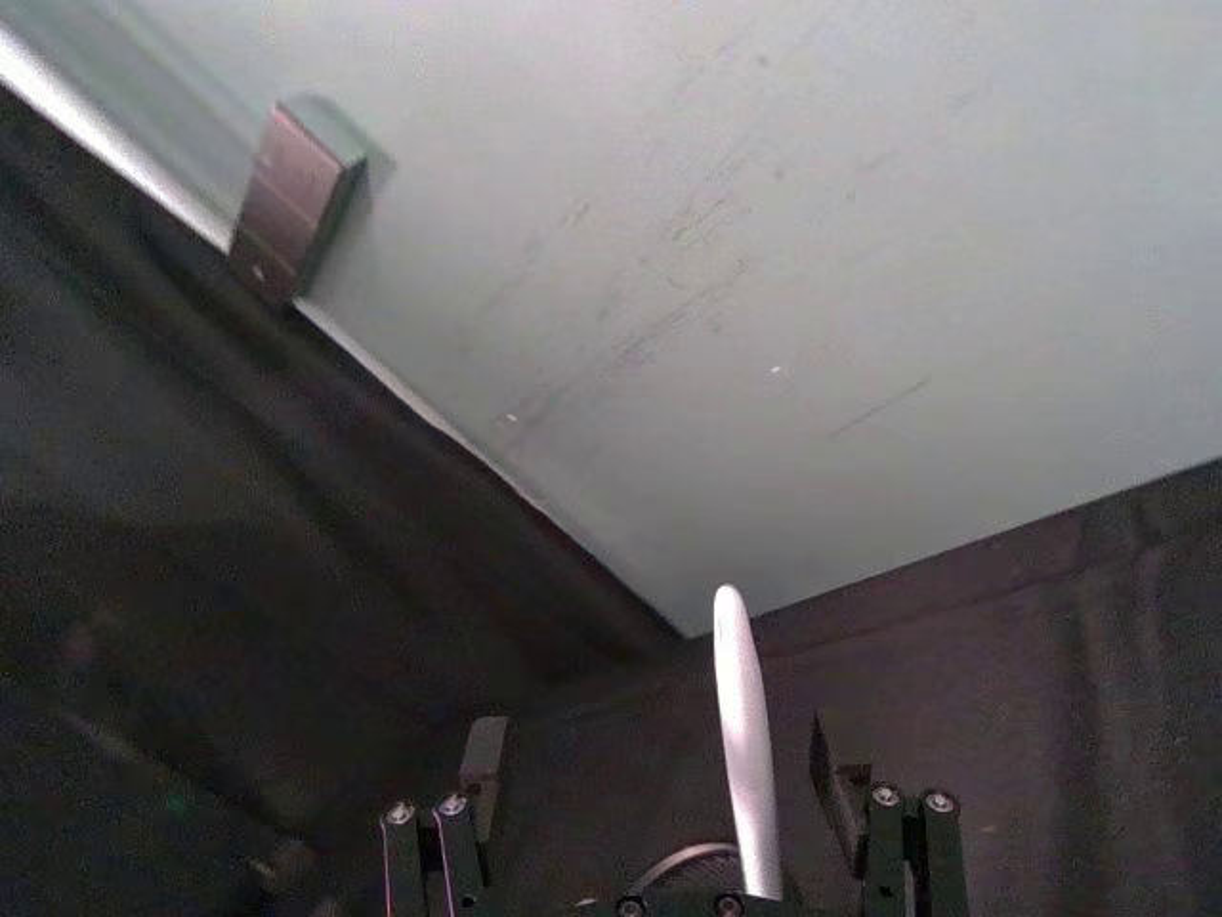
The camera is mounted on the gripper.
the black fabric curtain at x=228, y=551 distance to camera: 90.6 cm
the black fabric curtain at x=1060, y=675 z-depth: 30.3 cm
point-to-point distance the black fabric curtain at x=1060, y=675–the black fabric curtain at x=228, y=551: 88.4 cm
